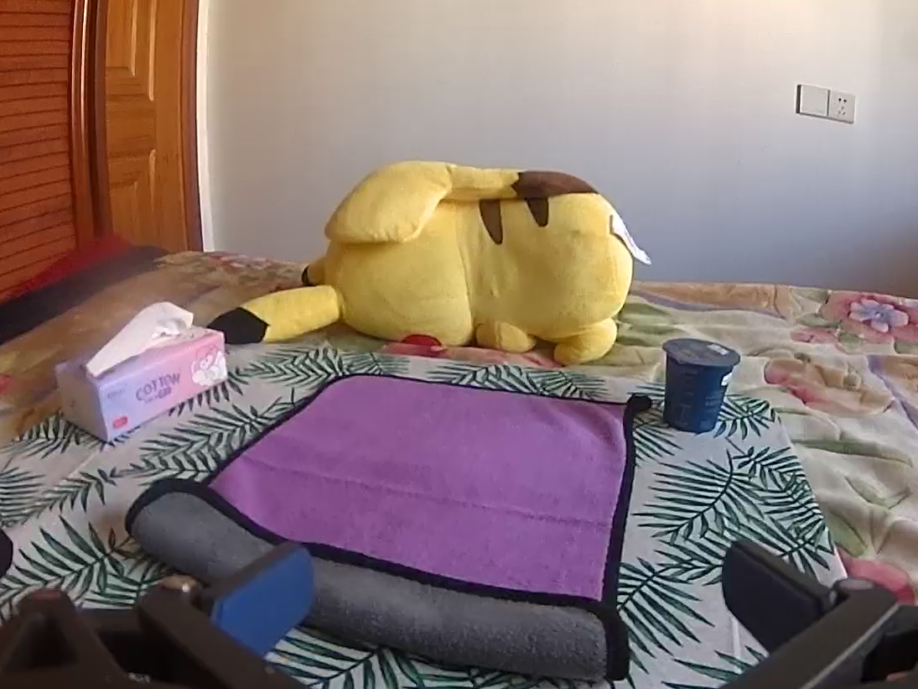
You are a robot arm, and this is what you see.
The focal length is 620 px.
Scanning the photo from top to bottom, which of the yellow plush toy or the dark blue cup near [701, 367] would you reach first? The yellow plush toy
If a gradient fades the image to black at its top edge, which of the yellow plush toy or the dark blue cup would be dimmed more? The yellow plush toy
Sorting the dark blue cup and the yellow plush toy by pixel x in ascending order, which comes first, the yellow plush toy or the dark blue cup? The yellow plush toy
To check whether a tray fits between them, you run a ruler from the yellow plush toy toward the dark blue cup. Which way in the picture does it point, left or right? Right
